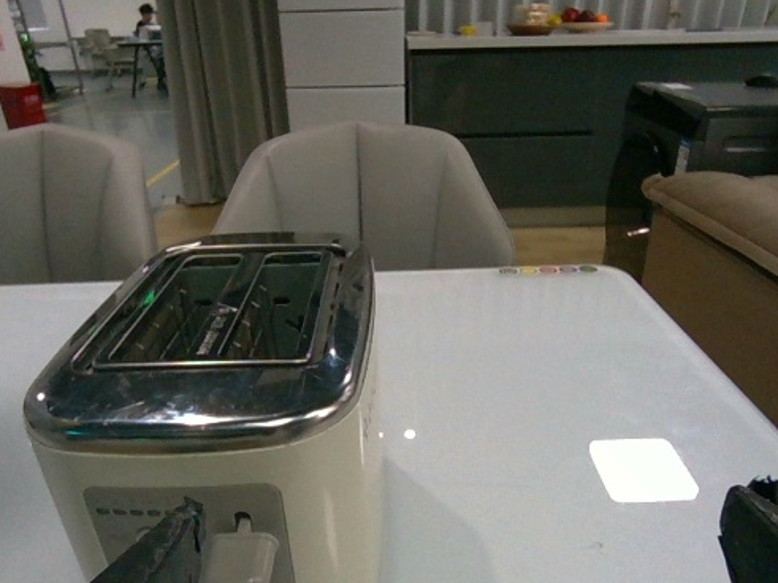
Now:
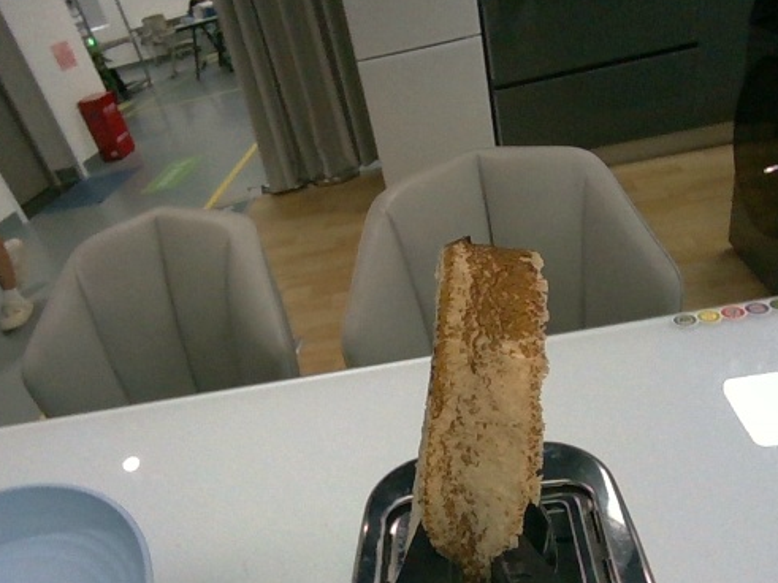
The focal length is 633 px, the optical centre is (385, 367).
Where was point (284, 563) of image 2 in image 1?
hidden
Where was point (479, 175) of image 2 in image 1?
[356, 142]
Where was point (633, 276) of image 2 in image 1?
[475, 242]
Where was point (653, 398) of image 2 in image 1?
[466, 316]
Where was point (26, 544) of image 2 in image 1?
out of view
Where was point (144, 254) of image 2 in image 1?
[23, 162]
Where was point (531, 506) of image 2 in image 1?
on the gripper
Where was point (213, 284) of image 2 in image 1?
[87, 200]
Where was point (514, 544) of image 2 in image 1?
on the gripper
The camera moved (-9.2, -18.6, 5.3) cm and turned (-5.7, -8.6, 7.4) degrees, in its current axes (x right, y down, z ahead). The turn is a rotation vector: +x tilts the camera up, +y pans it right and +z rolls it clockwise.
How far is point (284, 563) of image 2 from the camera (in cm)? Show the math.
Same point in image 1: hidden, so can't triangulate
Depth by eye ≈ 60.1 cm
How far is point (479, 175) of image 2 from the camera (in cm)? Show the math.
Same point in image 1: (356, 142)
Lens distortion: small
Without the rotation = (356, 142) rotated by (5.7, 8.6, -7.4) degrees = (418, 68)
Shift in y = 68 − 175 = -107 px
Pixels from centre = 68 − 367 = -299 px
Depth = (focal length × move down − pixels from centre × move ahead) ÷ shift = (633 × (-18.6) − (-299) × 5.3) ÷ (-107) = (-11773.8 − (-1584.7)) ÷ (-107) = -10189.1 ÷ (-107) = 95.2 cm
